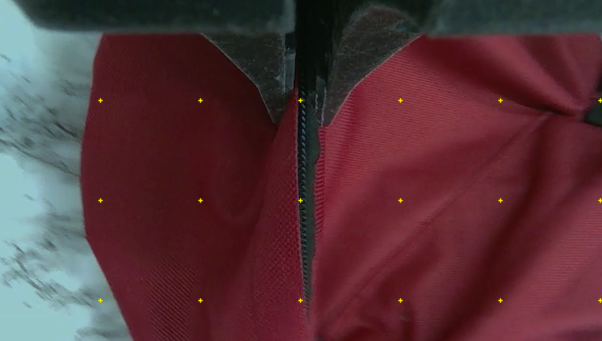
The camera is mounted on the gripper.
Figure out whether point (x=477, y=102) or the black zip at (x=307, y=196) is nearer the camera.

the black zip at (x=307, y=196)

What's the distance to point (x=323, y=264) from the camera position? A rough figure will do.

0.21m

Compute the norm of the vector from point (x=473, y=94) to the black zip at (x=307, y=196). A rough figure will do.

0.15m

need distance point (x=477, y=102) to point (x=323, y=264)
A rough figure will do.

0.12m

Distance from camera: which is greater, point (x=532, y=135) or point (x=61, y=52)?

point (x=532, y=135)

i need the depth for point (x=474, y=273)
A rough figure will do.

0.22m

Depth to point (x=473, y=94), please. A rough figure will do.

0.25m

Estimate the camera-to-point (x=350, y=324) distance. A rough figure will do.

0.21m

